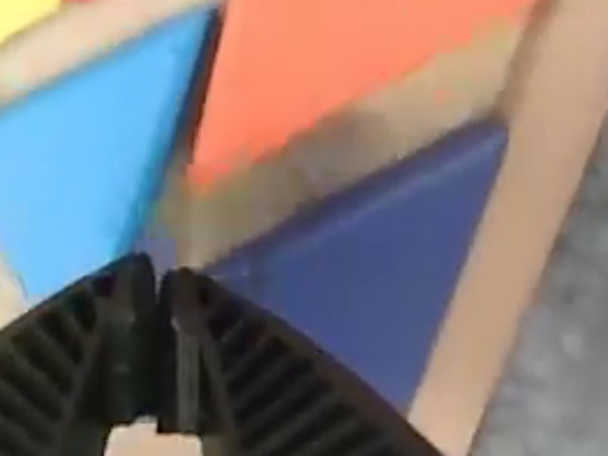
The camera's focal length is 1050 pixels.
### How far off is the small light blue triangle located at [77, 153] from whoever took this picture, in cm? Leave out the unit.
12.4

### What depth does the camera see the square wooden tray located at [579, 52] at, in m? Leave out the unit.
0.126

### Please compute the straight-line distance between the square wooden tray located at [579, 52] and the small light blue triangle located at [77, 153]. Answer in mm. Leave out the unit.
61

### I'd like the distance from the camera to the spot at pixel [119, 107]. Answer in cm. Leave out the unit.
12.2

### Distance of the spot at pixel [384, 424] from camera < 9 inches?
yes

